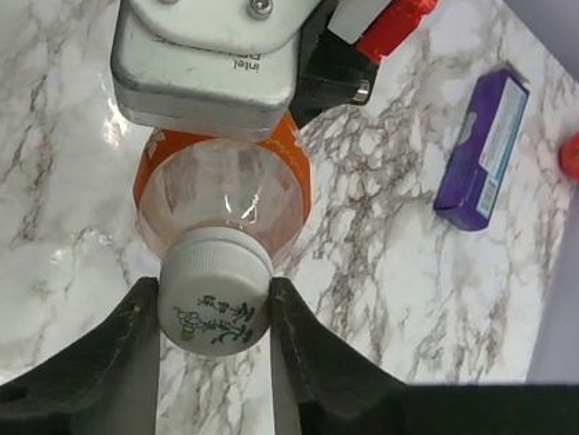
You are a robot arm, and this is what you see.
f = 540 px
**Is the purple box more than 0.044 m in width?**
yes

**Which is further into the scene, the white cap or the purple box? Reply in plain English.**
It would be the purple box.

**How far apart are the white cap @ [215, 276] and the purple box @ [481, 152] in real space, point to point? Reply in plain English.**
roughly 0.534 m

